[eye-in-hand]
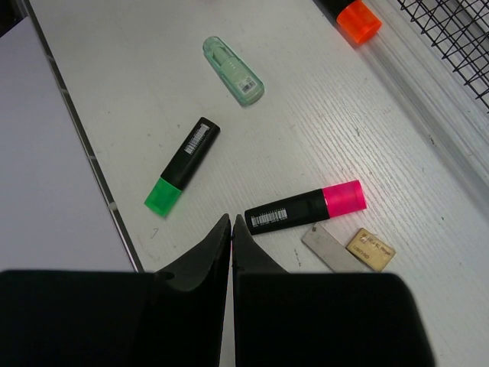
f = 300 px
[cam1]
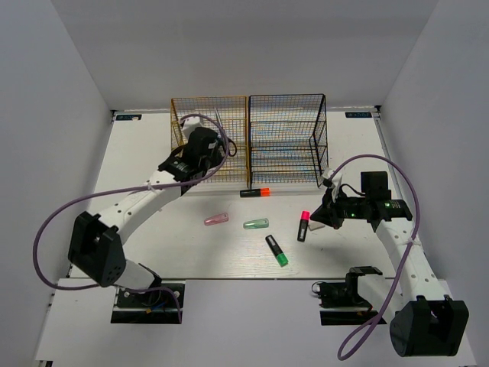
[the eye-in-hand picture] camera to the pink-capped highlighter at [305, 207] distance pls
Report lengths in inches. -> 10.2 inches or so.
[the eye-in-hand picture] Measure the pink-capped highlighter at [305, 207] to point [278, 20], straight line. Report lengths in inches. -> Best guess: 7.6 inches.
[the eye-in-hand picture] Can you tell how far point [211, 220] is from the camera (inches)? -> 11.6 inches, roughly.
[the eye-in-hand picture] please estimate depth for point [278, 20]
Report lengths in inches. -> About 11.9 inches from the camera.
